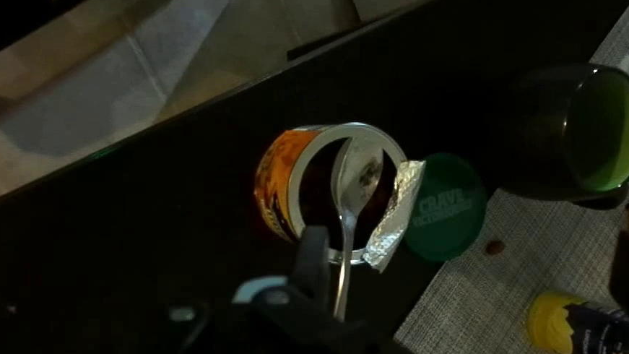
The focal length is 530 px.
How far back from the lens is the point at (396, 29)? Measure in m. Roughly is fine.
0.40 meters
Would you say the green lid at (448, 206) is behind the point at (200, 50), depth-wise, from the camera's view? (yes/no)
no
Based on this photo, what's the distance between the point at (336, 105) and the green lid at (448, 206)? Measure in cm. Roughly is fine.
13 centimeters
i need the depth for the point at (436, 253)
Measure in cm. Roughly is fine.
42 centimeters
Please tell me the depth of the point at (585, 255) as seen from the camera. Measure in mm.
503 millimeters
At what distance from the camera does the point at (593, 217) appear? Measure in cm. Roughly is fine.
50 centimeters
